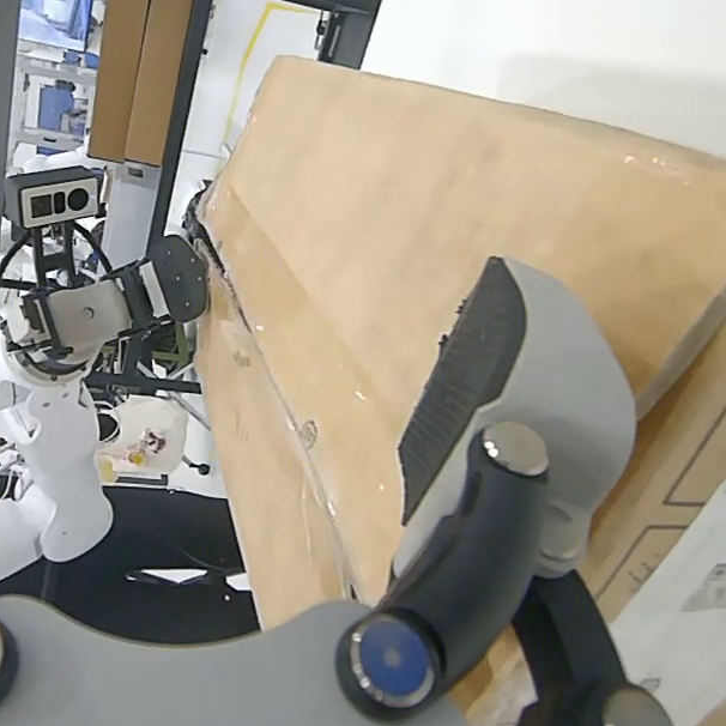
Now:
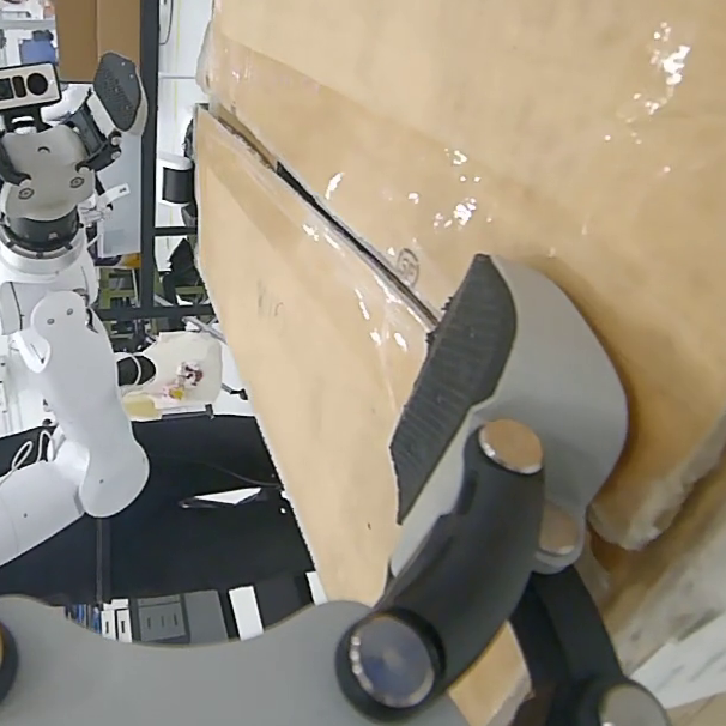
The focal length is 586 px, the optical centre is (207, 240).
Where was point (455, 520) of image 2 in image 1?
on the gripper
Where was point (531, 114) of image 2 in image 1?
hidden
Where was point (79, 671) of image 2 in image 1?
on the gripper
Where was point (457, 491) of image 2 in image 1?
on the gripper
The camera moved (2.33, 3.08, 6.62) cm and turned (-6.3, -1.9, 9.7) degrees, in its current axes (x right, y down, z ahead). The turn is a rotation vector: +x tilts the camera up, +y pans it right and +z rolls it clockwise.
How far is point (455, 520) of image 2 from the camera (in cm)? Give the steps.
Same point in image 1: it moves with the camera, so can't triangulate
Depth by eye ≈ 6.7 cm
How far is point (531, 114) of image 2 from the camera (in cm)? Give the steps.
Same point in image 1: hidden, so can't triangulate
Depth by eye ≈ 10.0 cm
